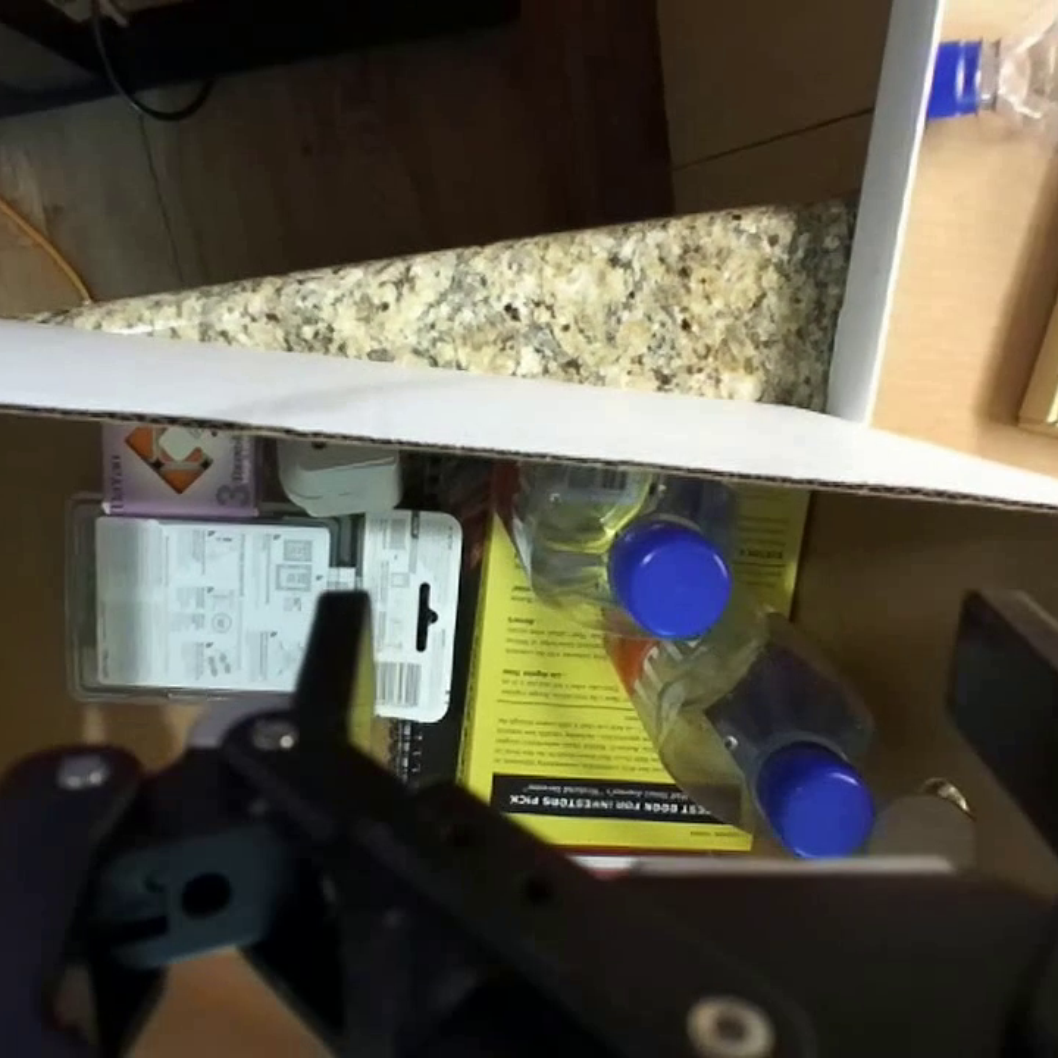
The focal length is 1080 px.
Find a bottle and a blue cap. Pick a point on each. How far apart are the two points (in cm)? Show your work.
Bottle: at (754, 717), depth ≈ 34.5 cm
Blue cap: at (813, 795), depth ≈ 30.8 cm
Gap across the image ≈ 1.7 cm
Depth gap = 34.5 − 30.8 = 3.7 cm
Distance = √(gap across the image² + depth gap²) = √(1.7² + 3.7²) = 4.1 cm
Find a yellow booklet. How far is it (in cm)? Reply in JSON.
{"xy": [559, 761], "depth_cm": 49.7}
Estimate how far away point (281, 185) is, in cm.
124.9
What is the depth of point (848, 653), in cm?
43.2
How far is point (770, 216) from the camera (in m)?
0.49
